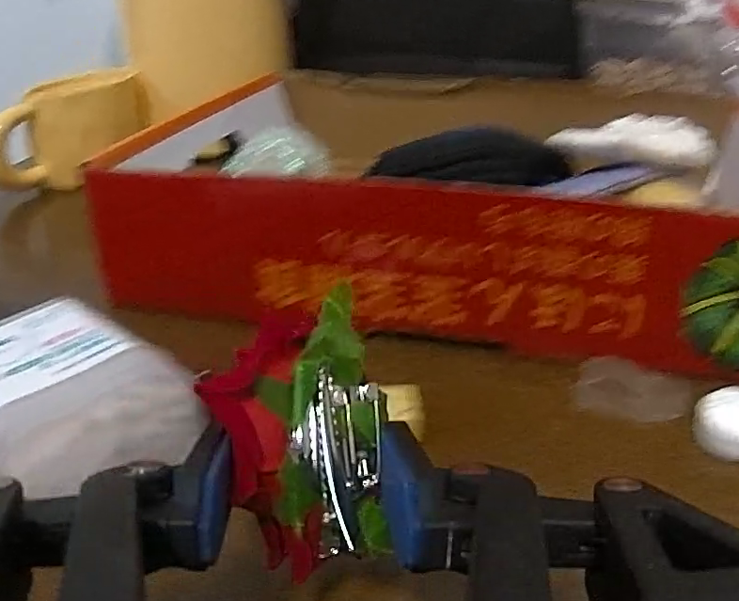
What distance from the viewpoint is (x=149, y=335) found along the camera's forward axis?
0.985 feet

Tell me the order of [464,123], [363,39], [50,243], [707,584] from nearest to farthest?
[707,584] < [50,243] < [464,123] < [363,39]

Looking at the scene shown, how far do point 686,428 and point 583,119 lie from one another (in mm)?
263

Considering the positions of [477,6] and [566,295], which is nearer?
[566,295]

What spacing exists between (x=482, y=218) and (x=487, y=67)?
0.371 metres

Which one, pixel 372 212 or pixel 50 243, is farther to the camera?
pixel 50 243

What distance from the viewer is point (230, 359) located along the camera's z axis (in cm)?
28.1

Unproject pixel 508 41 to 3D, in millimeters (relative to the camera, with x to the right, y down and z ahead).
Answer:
(120, -217, 558)

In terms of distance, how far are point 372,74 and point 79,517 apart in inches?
23.20

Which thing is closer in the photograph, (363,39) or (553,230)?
(553,230)

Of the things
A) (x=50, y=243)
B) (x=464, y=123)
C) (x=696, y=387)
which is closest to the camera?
(x=696, y=387)

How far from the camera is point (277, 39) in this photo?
1.793 feet

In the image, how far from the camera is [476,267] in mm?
260

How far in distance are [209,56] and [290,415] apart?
44.6cm

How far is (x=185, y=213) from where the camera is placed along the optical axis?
0.284 metres

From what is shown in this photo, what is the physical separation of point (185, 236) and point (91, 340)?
0.089 m

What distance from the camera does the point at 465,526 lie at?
3.71 inches

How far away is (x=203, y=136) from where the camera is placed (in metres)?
0.389

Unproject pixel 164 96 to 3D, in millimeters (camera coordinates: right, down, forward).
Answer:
(-162, -163, 525)

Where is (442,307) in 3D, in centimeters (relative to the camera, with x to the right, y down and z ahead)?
(2.8, 0.3, 27.3)

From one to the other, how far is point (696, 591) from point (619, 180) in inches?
8.87

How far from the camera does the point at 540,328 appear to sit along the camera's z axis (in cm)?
26.6

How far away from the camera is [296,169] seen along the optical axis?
14.41 inches
